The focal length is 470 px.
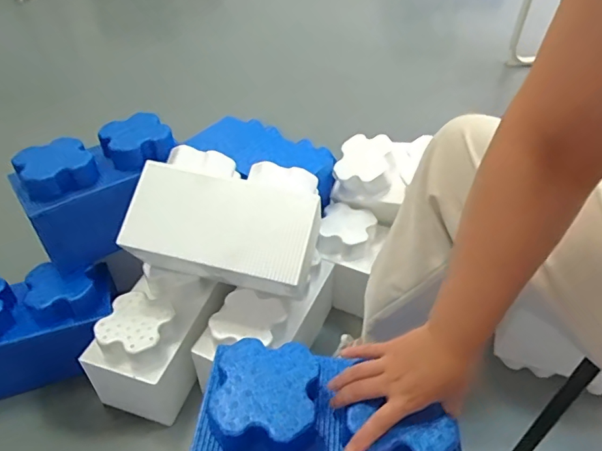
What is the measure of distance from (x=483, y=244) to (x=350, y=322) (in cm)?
71.3

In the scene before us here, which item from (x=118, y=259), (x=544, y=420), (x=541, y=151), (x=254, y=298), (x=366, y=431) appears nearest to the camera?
(x=541, y=151)

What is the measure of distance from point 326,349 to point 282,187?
443mm

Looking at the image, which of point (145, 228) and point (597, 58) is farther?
point (145, 228)

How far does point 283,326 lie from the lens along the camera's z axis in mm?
801

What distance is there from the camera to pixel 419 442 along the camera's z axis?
48.2 cm

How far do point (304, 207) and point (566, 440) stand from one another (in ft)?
1.975

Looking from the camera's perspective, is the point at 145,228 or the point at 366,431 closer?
the point at 366,431

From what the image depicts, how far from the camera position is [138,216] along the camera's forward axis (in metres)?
0.741

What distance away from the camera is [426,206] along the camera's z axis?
60.4 cm

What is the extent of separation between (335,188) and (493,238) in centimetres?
65.8

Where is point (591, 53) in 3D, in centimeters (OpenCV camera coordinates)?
(18.3, -10.8, 29.5)

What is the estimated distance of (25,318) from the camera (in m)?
0.842

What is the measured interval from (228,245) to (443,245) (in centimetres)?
32.3

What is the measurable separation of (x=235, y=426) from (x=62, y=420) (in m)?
0.532

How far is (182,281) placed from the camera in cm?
86.6

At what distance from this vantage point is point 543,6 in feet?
6.071

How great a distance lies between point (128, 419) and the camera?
2.830 ft

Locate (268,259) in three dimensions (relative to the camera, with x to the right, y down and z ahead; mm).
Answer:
(-50, 52, 720)

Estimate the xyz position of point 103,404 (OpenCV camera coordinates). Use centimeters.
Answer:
(-37.4, 33.9, 88.0)

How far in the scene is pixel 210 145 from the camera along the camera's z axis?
1.005 meters

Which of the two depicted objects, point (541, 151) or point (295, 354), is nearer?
point (541, 151)

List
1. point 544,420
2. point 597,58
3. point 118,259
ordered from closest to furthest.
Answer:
point 597,58, point 544,420, point 118,259
